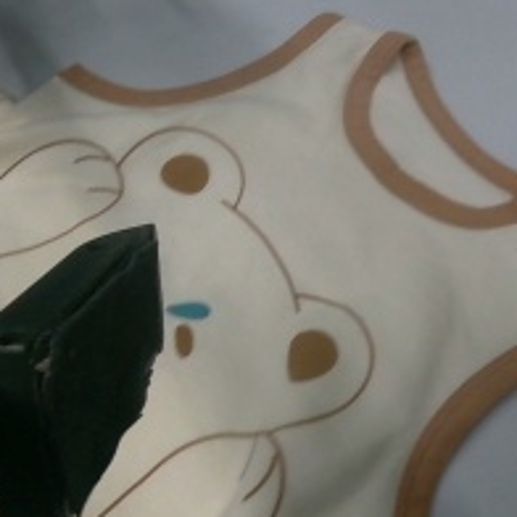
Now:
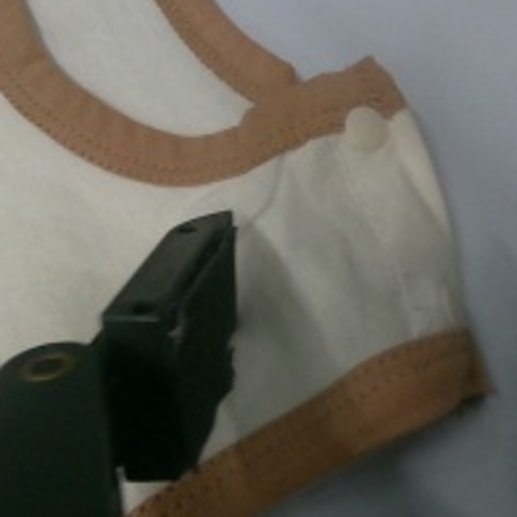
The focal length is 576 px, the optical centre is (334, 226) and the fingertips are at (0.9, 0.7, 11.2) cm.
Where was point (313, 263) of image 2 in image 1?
out of view
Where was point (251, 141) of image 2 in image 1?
[515, 209]
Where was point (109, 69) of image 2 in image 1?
[431, 175]
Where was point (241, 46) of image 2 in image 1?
[496, 167]
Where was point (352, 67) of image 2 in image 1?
out of view
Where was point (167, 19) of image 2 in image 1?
[454, 152]
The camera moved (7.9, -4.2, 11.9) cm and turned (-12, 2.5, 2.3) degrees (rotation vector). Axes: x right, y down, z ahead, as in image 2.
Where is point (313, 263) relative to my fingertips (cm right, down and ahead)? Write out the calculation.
Match in image 1: out of view, so can't triangulate
Depth by eye ≈ 9.2 cm
Right of the camera = (x - centre x) · depth / focal length = (313 - 334) · 9.2 / 576 = -0.3 cm
Down from the camera = (y - centre y) · depth / focal length = (263 - 226) · 9.2 / 576 = 0.6 cm
From the fingertips = (right, down, depth) - fingertips = (-0.3, 0.6, 9.2) - (0.9, 0.7, 11.2) = (-1.2, -0.1, -2.0) cm
Would the fingertips close on that exact spot? yes
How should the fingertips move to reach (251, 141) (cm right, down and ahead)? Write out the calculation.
Match in image 1: (515, 209)
Lens distortion: small
Corrected for the turn = (515, 209) rotated by (12, -2.5, -2.3) degrees = (489, 80)
Shift in x = 489 - 251 = 238 px
Pixels from centre = 489 - 334 = 155 px
Depth = (focal length · move right - pixels from centre · move ahead) / shift = (576 · 7.9 - 155 · 11.9) / 238 = (4550.4 - 1844.5) / 238 = 2705.9 / 238 = 11.4 cm
Right of the camera = (x - centre x) · depth / focal length = (251 - 334) · 11.4 / 576 = -1.6 cm
Down from the camera = (y - centre y) · depth / focal length = (141 - 226) · 11.4 / 576 = -1.7 cm
From the fingertips = (right, down, depth) - fingertips = (-1.6, -1.7, 11.4) - (0.9, 0.7, 11.2) = (-2.5, -2.4, 0.2) cm
Would the fingertips close on that exact spot? no
